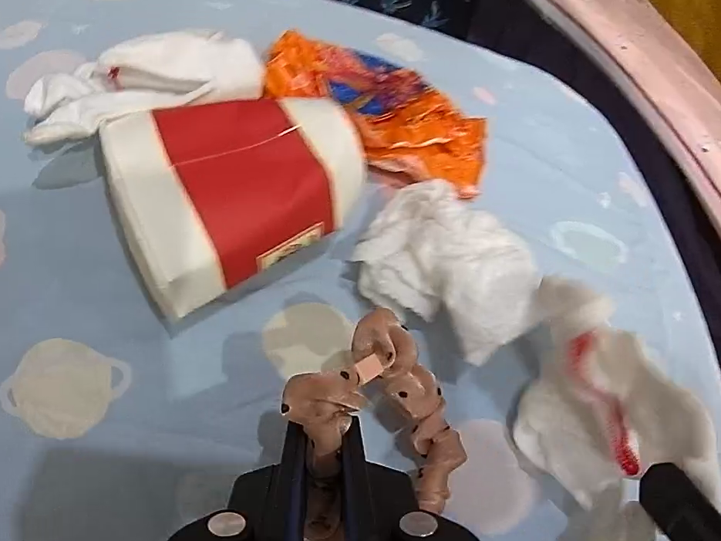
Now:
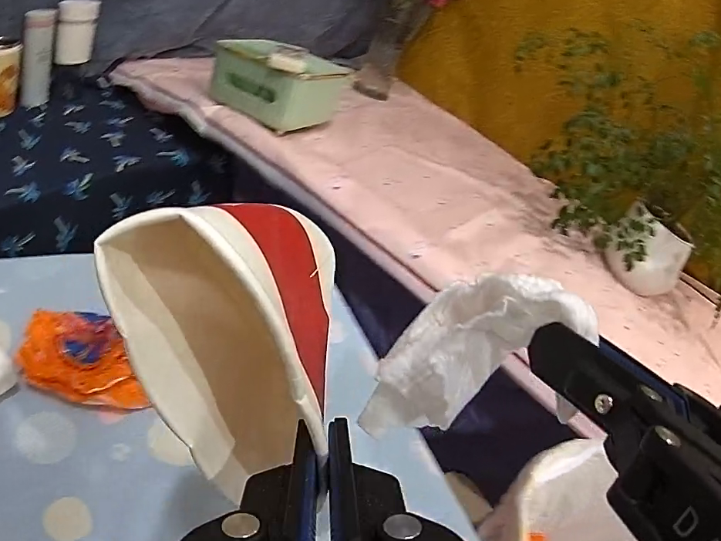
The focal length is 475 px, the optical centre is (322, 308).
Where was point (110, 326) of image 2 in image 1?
[405, 77]
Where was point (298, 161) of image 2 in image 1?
[581, 7]
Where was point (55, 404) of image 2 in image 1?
hidden
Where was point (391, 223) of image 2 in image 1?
[680, 105]
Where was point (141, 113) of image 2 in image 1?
out of view
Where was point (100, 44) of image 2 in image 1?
out of view
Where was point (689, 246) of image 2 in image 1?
out of view
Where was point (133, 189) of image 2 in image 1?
out of view
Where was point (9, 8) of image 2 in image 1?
out of view
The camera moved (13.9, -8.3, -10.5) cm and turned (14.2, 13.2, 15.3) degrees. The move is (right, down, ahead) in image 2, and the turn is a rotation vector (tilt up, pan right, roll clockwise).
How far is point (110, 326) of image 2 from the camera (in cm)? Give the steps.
In image 1: (405, 77)
Lens distortion: too large to triangulate
Estimated depth ~ 37.4 cm
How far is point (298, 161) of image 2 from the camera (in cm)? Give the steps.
In image 1: (581, 7)
Lens distortion: too large to triangulate
Estimated depth ~ 64.9 cm
